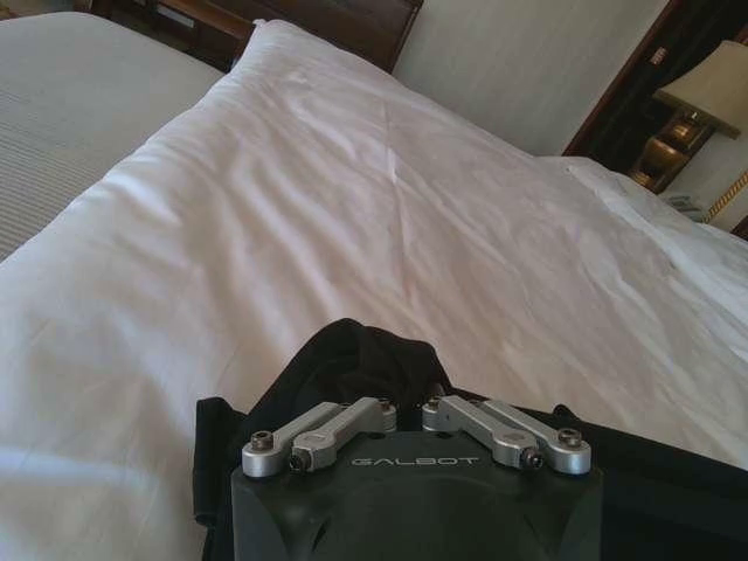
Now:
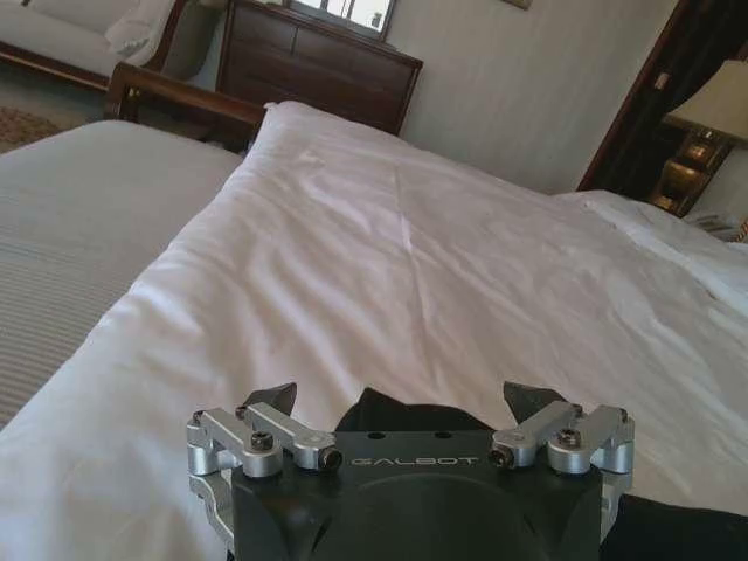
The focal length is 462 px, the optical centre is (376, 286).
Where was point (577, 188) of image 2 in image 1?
[563, 152]
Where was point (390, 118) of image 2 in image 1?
[384, 53]
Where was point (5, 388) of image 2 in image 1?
out of view
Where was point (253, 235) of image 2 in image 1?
[236, 142]
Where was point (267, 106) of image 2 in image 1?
[255, 23]
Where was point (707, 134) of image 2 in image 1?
[693, 115]
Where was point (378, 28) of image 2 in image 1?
out of view
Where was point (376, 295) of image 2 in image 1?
[358, 216]
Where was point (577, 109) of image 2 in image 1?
[572, 74]
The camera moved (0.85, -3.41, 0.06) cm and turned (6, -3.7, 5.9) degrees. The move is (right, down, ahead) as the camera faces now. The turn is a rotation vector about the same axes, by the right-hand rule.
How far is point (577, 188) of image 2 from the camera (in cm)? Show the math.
Match in image 1: (563, 152)
Lens distortion: small
With the camera's turn undone = (563, 152) rotated by (-6, 3.7, -5.9) degrees = (581, 180)
Shift in y = 180 - 188 = -8 px, too small to triangulate
Depth ≈ 358.4 cm
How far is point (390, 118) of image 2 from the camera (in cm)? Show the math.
Match in image 1: (384, 53)
Lens distortion: small
With the camera's turn undone = (384, 53) rotated by (-6, 3.7, -5.9) degrees = (392, 109)
Shift in y = 109 - 118 = -9 px, too small to triangulate
Depth ≈ 286.9 cm
